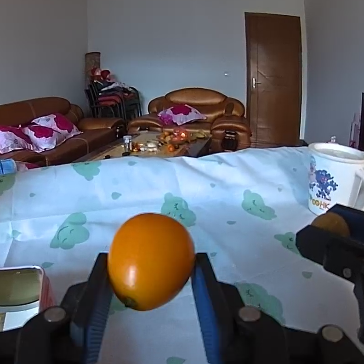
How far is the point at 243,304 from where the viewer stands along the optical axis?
0.278 ft

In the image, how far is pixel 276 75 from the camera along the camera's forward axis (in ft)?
12.918

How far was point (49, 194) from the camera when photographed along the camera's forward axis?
0.356 metres

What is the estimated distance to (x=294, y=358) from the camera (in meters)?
0.063

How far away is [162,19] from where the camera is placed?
12.823ft

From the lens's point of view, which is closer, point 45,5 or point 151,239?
point 151,239

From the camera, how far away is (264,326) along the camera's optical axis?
0.236ft

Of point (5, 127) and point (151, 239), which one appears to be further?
point (5, 127)

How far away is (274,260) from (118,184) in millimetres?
232

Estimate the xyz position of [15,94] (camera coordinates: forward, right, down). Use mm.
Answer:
(2792, -1945, -1065)

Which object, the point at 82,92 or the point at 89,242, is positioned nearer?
the point at 89,242

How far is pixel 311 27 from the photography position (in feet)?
11.035

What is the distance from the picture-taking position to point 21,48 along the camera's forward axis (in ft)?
9.123

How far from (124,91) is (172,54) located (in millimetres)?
957

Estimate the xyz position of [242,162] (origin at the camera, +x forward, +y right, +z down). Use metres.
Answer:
(0.455, 0.100, -0.032)

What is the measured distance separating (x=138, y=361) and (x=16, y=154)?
2.149 m

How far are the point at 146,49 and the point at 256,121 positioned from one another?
2.075m

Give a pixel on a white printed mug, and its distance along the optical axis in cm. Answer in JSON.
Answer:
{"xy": [340, 176], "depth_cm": 34.6}
